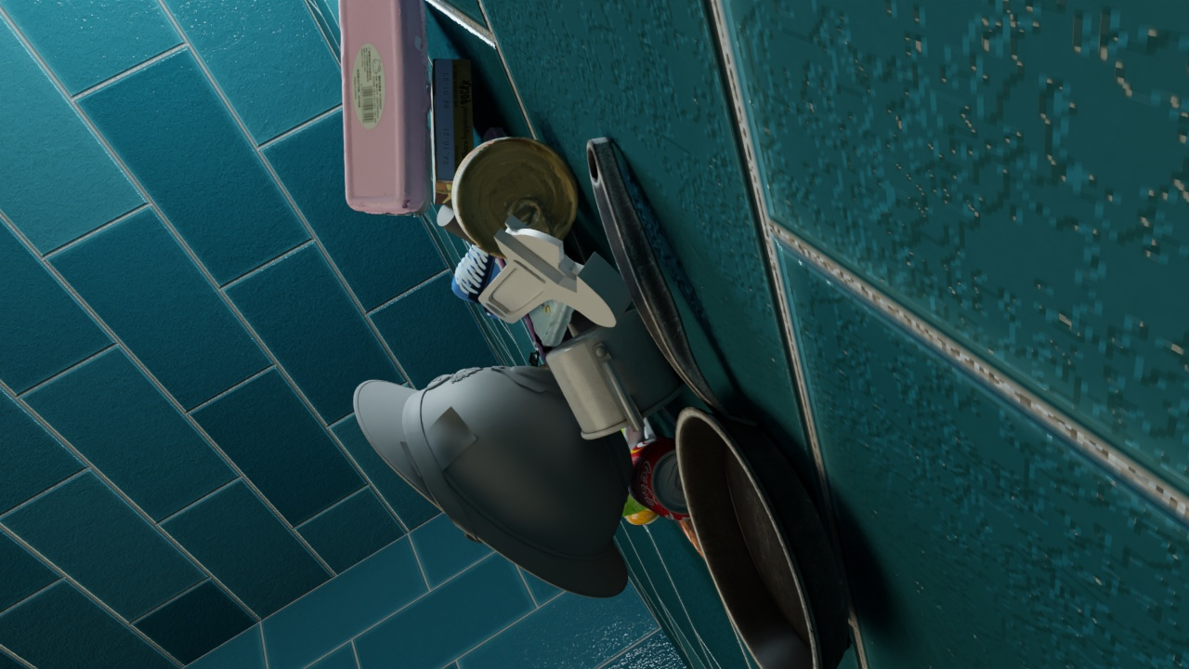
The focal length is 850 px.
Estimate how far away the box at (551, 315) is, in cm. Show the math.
Edges: (482, 136), (557, 345)
Physical size: about 19.1 cm
Size in the image = sqrt((557 - 482)^2 + (345 - 136)^2) = 222 px
Distance from the camera = focal length * physical size / size in the image = 850 * 19.1 / 222 = 73.1 cm
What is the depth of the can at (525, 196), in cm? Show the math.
Edges: (451, 196), (578, 196)
Physical size: about 9.1 cm
Size in the image = 578 - 451 = 127 px
Distance from the camera = focal length * physical size / size in the image = 850 * 9.1 / 127 = 60.9 cm
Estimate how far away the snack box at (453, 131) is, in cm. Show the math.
Edges: (444, 58), (448, 202)
Physical size: about 13.6 cm
Size in the image = sqrt((448 - 444)^2 + (202 - 58)^2) = 144 px
Distance from the camera = focal length * physical size / size in the image = 850 * 13.6 / 144 = 80.3 cm
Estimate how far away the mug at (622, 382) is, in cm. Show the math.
Edges: (567, 403), (664, 356)
Physical size: about 7.7 cm
Size in the image = sqrt((664 - 567)^2 + (403 - 356)^2) = 108 px
Distance from the camera = focal length * physical size / size in the image = 850 * 7.7 / 108 = 60.6 cm
